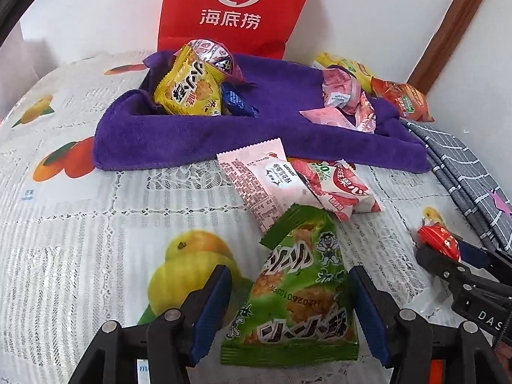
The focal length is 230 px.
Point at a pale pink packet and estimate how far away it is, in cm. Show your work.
Position in the image: (267, 183)
Edges: (242, 198), (292, 166)
Size in pixels = √((292 - 242)² + (198 - 166)²) = 59 px
Actual size ≈ 4.3 cm
Depth = focal length · actual size / size in pixels = 230 · 4.3 / 59 = 16.8 cm
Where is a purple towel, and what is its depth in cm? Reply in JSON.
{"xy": [134, 137], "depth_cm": 13.2}
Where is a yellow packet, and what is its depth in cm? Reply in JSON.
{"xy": [190, 90], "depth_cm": 16.1}
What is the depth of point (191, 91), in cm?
16.1
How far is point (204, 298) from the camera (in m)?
0.084
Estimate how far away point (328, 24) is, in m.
0.396
